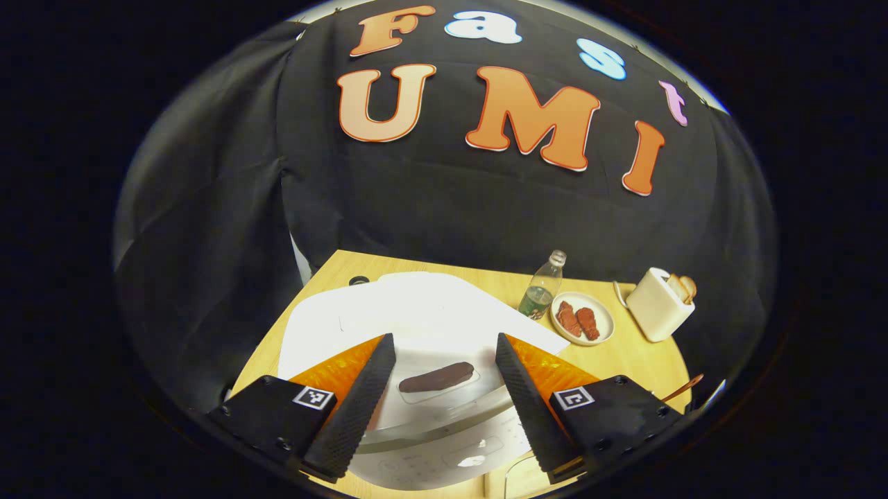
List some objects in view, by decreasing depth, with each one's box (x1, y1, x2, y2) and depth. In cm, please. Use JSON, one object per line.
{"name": "orange letter", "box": [337, 64, 436, 142], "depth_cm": 52.5}
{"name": "white plate", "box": [550, 292, 614, 346], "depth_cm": 44.9}
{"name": "orange letter", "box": [466, 67, 600, 171], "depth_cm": 41.2}
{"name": "clear plastic bottle", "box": [518, 250, 566, 320], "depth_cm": 37.5}

